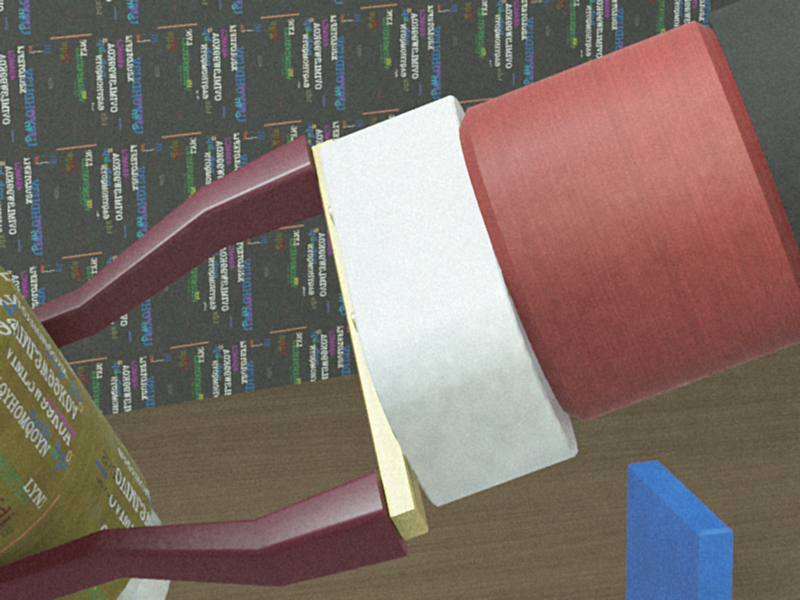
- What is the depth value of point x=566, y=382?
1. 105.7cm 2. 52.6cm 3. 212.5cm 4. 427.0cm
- 2. 52.6cm
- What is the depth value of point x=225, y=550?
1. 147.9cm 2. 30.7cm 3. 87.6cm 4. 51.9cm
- 4. 51.9cm
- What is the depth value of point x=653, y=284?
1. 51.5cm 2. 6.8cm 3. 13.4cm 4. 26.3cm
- 1. 51.5cm
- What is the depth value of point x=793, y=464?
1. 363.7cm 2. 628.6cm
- 1. 363.7cm
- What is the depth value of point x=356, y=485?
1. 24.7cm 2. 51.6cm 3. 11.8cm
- 2. 51.6cm
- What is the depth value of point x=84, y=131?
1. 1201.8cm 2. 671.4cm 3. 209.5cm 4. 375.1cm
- 4. 375.1cm
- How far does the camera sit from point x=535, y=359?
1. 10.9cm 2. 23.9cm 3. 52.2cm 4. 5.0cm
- 3. 52.2cm
